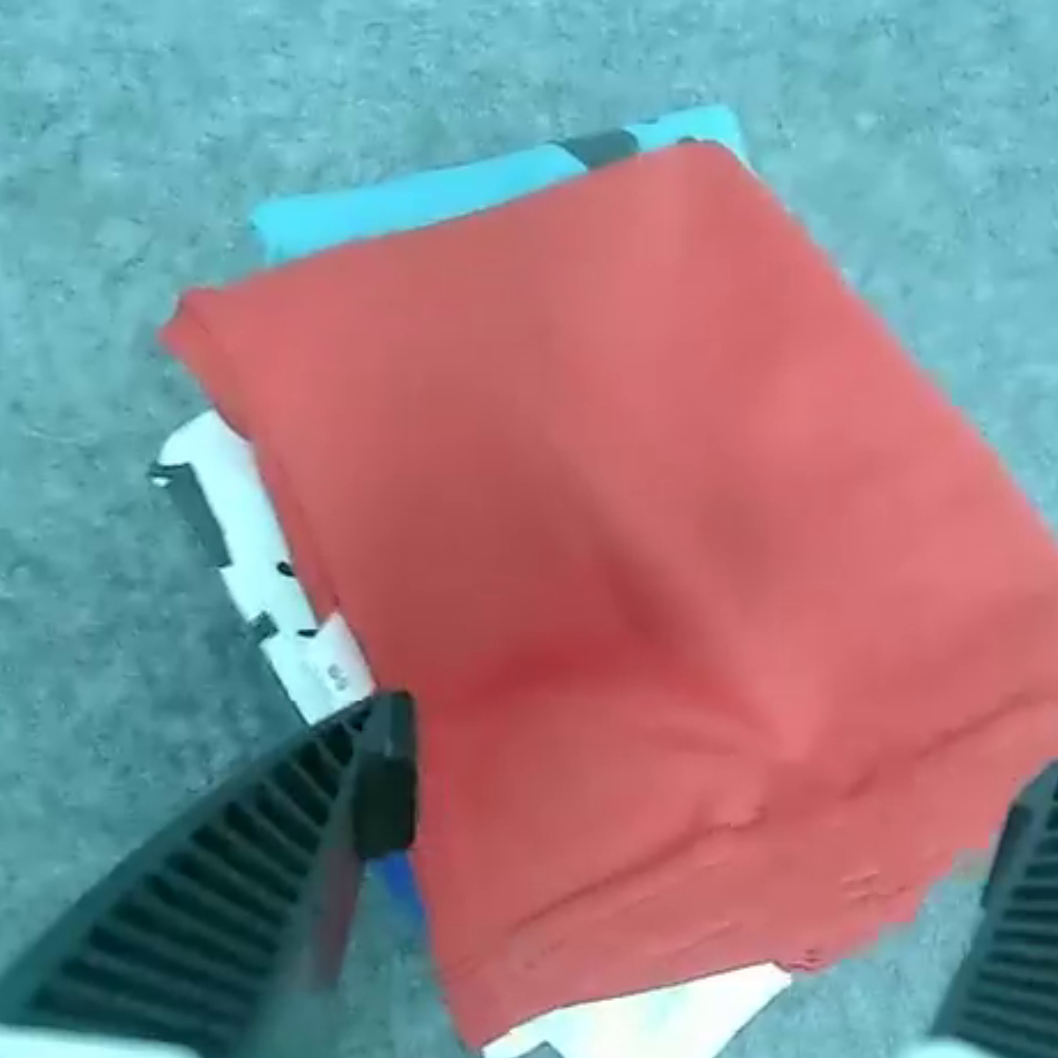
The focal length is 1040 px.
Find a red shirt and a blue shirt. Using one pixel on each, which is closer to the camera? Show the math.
Red shirt: pixel (658, 510), depth: about 20.9 cm
Blue shirt: pixel (406, 208), depth: about 26.7 cm
Compare the depths: 20.9 < 26.7
Closer to the camera: red shirt
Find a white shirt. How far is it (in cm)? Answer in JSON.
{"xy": [247, 565], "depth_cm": 21.3}
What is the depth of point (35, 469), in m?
0.252
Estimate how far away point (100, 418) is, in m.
0.259
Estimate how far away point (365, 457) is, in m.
0.198
